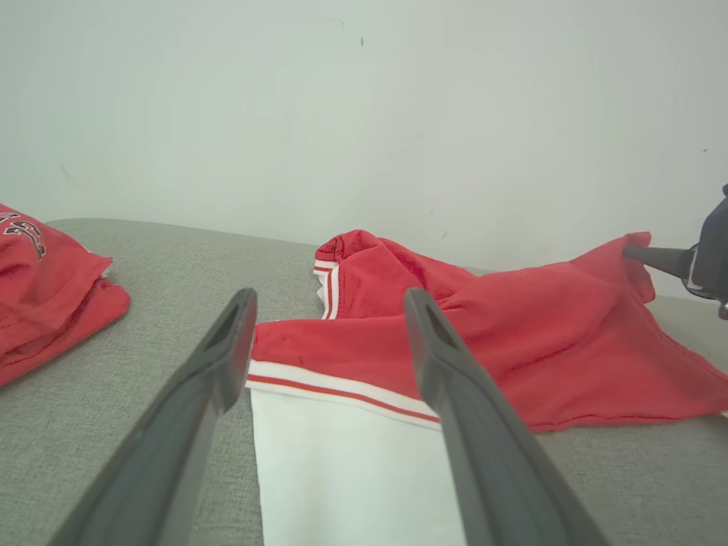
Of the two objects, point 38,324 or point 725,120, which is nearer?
point 38,324

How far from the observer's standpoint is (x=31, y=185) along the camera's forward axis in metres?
0.500

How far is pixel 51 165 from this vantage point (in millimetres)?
493

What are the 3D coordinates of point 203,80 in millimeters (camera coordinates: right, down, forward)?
(-214, -259, 479)

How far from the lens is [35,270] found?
0.201 meters

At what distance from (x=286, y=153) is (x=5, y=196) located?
439 millimetres

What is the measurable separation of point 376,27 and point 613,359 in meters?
0.463

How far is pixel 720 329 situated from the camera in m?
0.461

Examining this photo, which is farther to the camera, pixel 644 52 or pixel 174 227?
pixel 644 52

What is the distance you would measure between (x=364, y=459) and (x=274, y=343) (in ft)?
0.279

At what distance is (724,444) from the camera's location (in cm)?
27.1

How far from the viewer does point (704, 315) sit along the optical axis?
0.492 metres

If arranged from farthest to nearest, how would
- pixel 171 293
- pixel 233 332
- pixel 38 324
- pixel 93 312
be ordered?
pixel 171 293, pixel 93 312, pixel 38 324, pixel 233 332

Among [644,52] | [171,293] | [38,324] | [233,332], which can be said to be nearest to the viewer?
[233,332]

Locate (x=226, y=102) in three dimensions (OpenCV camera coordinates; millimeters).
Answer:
(-188, -234, 495)

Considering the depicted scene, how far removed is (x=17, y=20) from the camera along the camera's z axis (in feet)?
1.370

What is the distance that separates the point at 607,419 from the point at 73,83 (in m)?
0.690

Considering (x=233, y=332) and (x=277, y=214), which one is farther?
(x=277, y=214)

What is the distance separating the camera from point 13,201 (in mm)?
504

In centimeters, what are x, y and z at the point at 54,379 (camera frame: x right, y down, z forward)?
(-19.3, 6.6, 20.5)

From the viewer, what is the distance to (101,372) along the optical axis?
21.6 centimetres

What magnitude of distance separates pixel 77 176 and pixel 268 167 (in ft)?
0.934

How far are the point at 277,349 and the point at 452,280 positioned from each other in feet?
0.560
